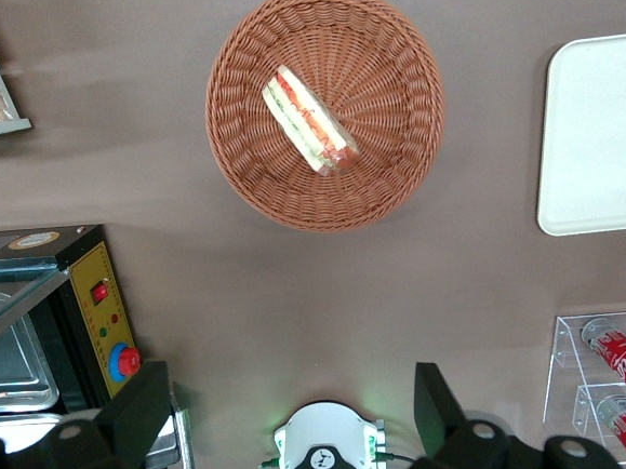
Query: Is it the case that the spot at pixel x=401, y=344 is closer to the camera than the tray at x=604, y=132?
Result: no
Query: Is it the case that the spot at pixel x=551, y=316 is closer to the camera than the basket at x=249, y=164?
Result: no
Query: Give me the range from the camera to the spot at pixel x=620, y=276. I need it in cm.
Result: 64 centimeters
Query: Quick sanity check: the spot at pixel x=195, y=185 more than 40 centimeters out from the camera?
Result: yes
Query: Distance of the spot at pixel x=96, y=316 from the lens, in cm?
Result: 60 centimeters
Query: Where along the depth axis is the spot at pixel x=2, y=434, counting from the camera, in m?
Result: 0.60 meters
